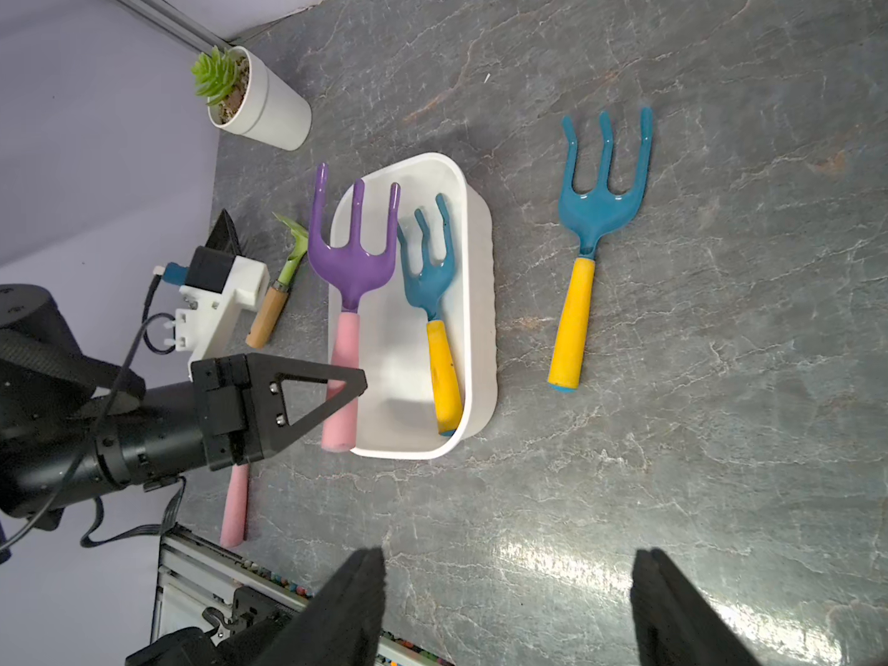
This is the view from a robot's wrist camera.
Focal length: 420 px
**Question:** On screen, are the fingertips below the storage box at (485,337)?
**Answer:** Yes.

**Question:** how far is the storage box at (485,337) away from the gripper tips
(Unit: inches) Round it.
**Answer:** 11 inches away.

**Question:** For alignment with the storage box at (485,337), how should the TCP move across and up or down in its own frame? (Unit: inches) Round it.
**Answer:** Go 1 inch left and 3 inches down.

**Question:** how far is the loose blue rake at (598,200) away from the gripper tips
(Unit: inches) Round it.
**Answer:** 12 inches away.

